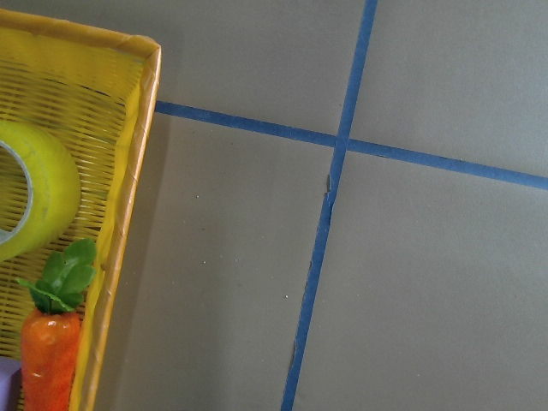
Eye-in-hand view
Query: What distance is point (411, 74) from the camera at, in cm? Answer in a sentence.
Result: Looking through the camera, point (411, 74) is about 34.2 cm away.
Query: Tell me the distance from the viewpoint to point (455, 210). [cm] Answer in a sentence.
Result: Looking through the camera, point (455, 210) is about 34.7 cm away.
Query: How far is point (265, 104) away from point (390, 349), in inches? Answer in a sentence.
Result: The distance separating point (265, 104) and point (390, 349) is roughly 9.5 in.
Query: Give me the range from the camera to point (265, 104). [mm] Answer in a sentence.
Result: The z-distance from the camera to point (265, 104) is 341 mm.
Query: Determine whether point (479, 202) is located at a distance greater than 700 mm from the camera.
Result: no
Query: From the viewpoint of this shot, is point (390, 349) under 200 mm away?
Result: no
